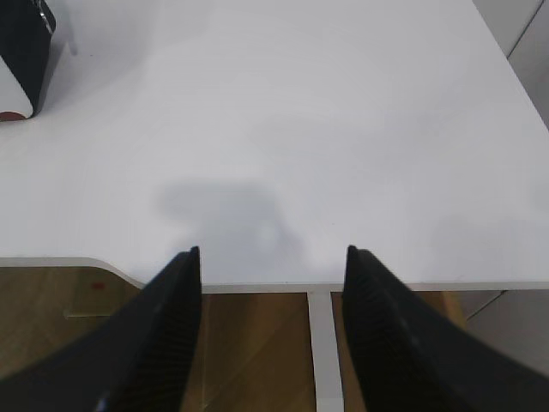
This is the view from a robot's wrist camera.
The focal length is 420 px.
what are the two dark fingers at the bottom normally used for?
Gripping and picking up objects

camera to the point at 171,299 distance pls
(Unit: cm) Roughly is fine.
~9cm.

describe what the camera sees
A glossy white tabletop seen from above, with a partly visible black and white object at the top left, a brown floor below and two dark gripper fingers at the bottom.

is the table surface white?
Yes, the tabletop is white.

